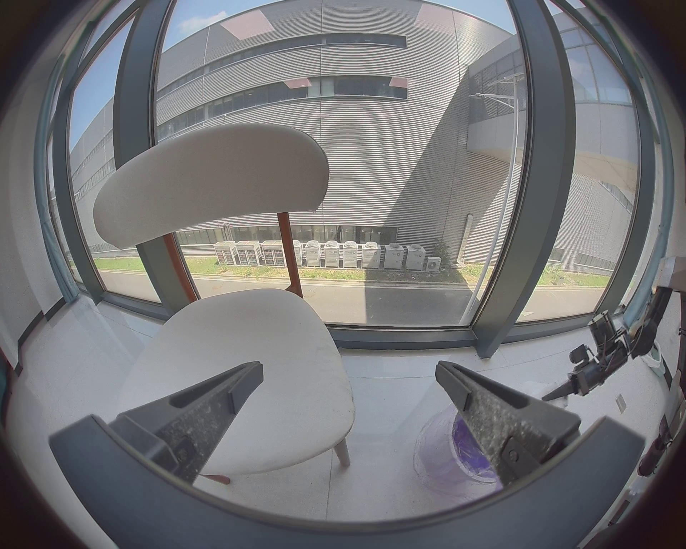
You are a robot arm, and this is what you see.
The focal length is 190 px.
### Length of the straight line joining the point at (473, 133) and the point at (318, 276)? [m]
about 0.725 meters

### Length of the straight line joining the point at (262, 138) and the point at (353, 180)? [m]
about 0.322 meters

### Length of the straight line joining the point at (287, 386) and the point at (311, 170)? [m]
about 0.341 meters

### Tell me how far into the scene the point at (353, 180) sits, measured from the camera. [m]
about 0.531 meters

### Estimate the camera's range to the point at (262, 138). [m]
about 0.264 meters

### How far is the point at (287, 386) from where the picture was taken? [m]
about 0.226 meters

